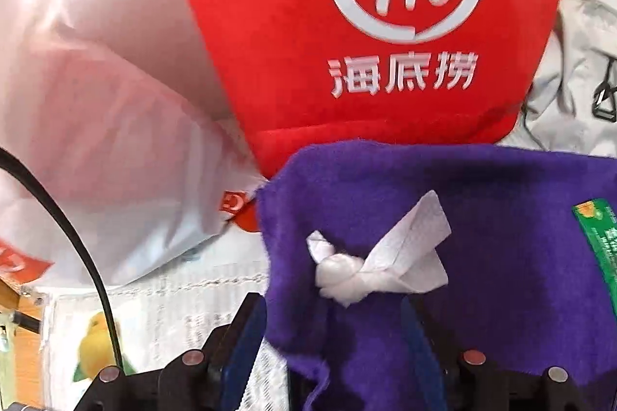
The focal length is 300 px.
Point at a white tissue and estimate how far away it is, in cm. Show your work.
Pixel: (404, 262)
Edge pixels: (315, 280), (450, 233)
Span in the image = √((450 - 315)² + (280 - 233)²) = 143 px
True span ≈ 8.8 cm
Depth = focal length × true span / span in the image = 300 × 8.8 / 143 = 18.5 cm
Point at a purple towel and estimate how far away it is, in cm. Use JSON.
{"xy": [525, 295], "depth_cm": 17.6}
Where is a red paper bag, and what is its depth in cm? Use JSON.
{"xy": [399, 15], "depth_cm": 12.8}
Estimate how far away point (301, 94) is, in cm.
17.2
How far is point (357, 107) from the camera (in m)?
0.186
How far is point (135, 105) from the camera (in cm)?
13.1
